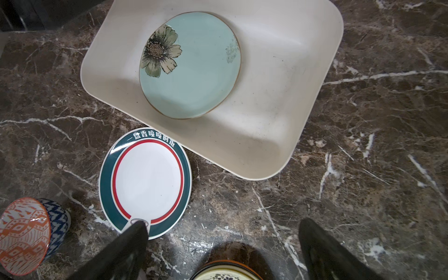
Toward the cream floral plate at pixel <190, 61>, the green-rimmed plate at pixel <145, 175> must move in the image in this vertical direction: up.
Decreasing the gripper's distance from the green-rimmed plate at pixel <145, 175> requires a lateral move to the left.
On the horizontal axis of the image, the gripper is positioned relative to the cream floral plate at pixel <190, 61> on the right.
